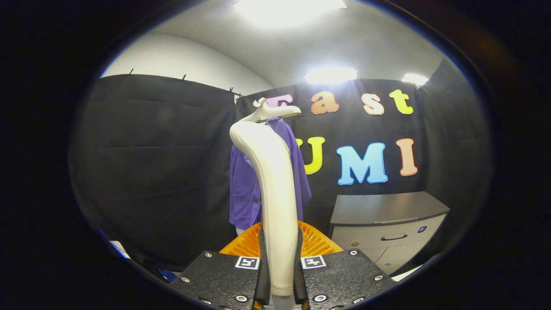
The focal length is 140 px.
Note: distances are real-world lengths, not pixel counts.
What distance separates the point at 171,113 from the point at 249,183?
0.900 metres

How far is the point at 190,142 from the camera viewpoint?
930 mm

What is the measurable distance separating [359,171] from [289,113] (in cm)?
65.2

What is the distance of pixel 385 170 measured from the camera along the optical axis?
0.762 metres

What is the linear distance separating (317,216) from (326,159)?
0.478 m

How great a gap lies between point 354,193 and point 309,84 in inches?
43.30

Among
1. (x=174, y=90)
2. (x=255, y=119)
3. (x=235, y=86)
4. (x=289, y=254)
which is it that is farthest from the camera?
(x=235, y=86)

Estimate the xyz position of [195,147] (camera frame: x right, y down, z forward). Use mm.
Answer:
(-661, -114, 953)

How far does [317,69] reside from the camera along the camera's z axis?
7.368 feet

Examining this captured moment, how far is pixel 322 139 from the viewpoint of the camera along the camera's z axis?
0.993 m

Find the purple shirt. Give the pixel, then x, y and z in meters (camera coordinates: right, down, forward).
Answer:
[242,189], at (-0.174, 0.155, 0.629)

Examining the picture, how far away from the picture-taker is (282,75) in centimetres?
256.9

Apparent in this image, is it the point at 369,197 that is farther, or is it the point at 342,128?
the point at 342,128

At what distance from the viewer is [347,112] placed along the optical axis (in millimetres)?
923

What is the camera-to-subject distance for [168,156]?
766mm

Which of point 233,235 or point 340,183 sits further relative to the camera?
point 233,235

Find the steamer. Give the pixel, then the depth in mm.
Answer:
(275, 193), 112 mm

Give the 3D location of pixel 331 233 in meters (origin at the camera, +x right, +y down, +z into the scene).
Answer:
(0.176, 0.290, 0.405)

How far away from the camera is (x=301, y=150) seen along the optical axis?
105.4 cm
